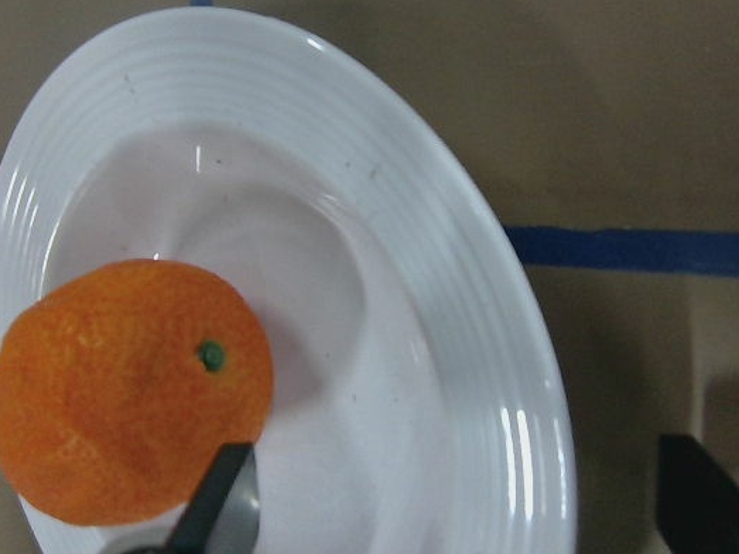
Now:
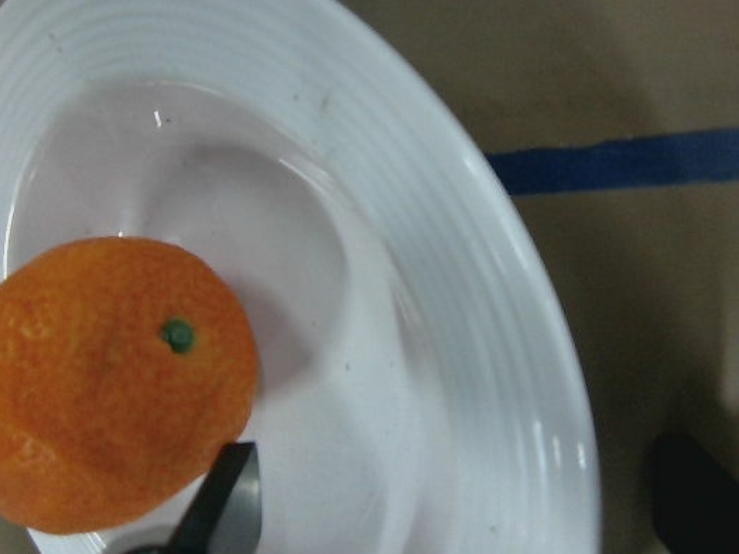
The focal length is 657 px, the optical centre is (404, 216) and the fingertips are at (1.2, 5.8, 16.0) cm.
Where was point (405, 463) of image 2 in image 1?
[399, 491]
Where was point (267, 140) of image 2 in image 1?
[309, 191]
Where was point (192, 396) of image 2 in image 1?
[219, 411]
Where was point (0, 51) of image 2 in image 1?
[75, 83]
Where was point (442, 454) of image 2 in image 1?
[437, 485]
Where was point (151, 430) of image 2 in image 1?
[182, 438]
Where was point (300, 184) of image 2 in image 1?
[332, 231]
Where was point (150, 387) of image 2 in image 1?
[185, 400]
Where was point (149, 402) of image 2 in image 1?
[183, 413]
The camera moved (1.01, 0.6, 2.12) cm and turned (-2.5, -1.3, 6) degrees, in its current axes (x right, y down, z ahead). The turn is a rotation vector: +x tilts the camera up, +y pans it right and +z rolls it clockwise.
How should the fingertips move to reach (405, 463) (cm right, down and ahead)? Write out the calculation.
In image 1: (399, 491)
Lens distortion: small
Corrected for the turn = (399, 491) rotated by (2.5, 1.3, -6) degrees = (441, 456)
Parallax in x = 441 − 405 = 36 px
Pixels from centre = 441 − 404 = 37 px
Depth = (focal length × move right − pixels from centre × move ahead) ÷ parallax = (657 × 1.01 − 37 × 2.12) ÷ 36 = (663.57 − 78.44) ÷ 36 = 585.13 ÷ 36 = 16.3 cm
Right of the camera = (x − centre x) × depth ÷ focal length = (405 − 404) × 16.3 ÷ 657 = 0.0 cm
Down from the camera = (y − centre y) × depth ÷ focal length = (463 − 216) × 16.3 ÷ 657 = 6.1 cm
Offset = (right, down, depth) − fingertips = (0.0, 6.1, 16.3) − (1.2, 5.8, 16.0) = (-1.2, 0.3, 0.3) cm
If I closed now, would that point be between the fingertips? yes
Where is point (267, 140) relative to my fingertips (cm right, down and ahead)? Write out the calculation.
In image 1: (309, 191)
Lens distortion: small
Corrected for the turn = (309, 191) rotated by (2.5, 1.3, -6) degrees = (320, 172)
Parallax in x = 320 − 267 = 53 px
Pixels from centre = 320 − 404 = -84 px
Depth = (focal length × move right − pixels from centre × move ahead) ÷ parallax = (657 × 1.01 − (-84) × 2.12) ÷ 53 = (663.57 − (-178.08)) ÷ 53 = 841.65 ÷ 53 = 15.9 cm
Right of the camera = (x − centre x) × depth ÷ focal length = (267 − 404) × 15.9 ÷ 657 = -3.3 cm
Down from the camera = (y − centre y) × depth ÷ focal length = (140 − 216) × 15.9 ÷ 657 = -1.8 cm
Offset = (right, down, depth) − fingertips = (-3.3, -1.8, 15.9) − (1.2, 5.8, 16.0) = (-4.5, -7.6, -0.1) cm
If I closed now, would that point be between the fingertips? no
